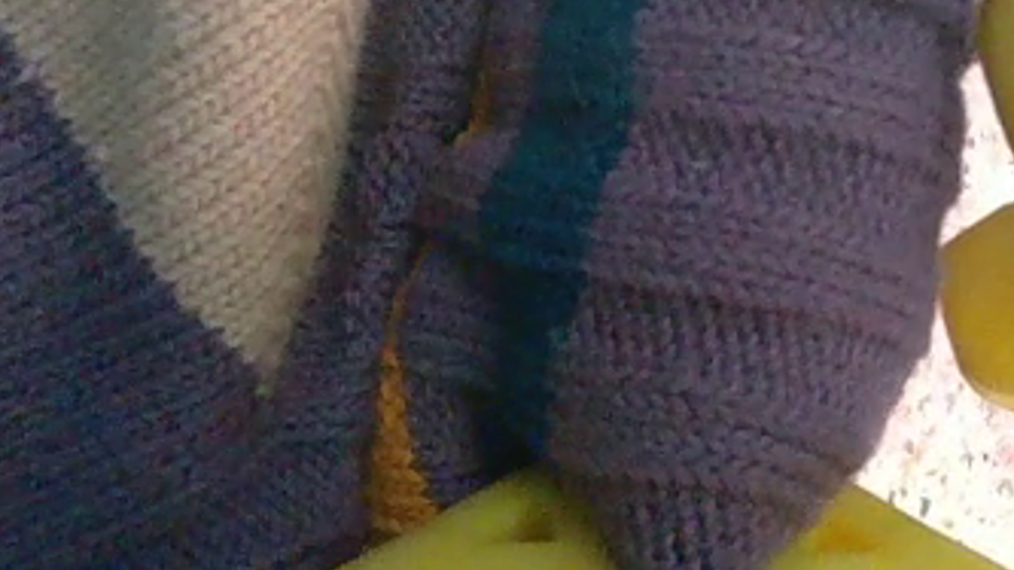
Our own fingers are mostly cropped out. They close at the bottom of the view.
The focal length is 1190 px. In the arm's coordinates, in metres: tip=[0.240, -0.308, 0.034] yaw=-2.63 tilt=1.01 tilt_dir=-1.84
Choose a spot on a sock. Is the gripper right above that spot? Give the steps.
Sock: pixel (680, 217)
Going straight down, the gripper lands at: (472, 510)
Gap right in the image ~ -0.017 m (measured in the arm's xy plane; from this camera angle, the point appears right of the landing spot)
Gap up in the image ~ 0.023 m
Image right, in the arm's axes = (cos(yaw), sin(yaw)) = (cos(-2.63), sin(-2.63)) = (-0.872, -0.490)
Image up, in the arm's axes = (-sin(yaw), cos(yaw)) = (0.490, -0.872)
Move = gap right * image right + gap up * image up = -0.017 * (-0.872, -0.490) + 0.023 * (0.490, -0.872) = (0.026, -0.012) m
Target = tip + move = (0.240, -0.308) + (0.026, -0.012) = (0.266, -0.320) m
Length of the move = sqrt(0.026**2 + (-0.012)**2) = 0.029 m
Lined up (within 0.02 m)? 0.029 >= 0.02, so no
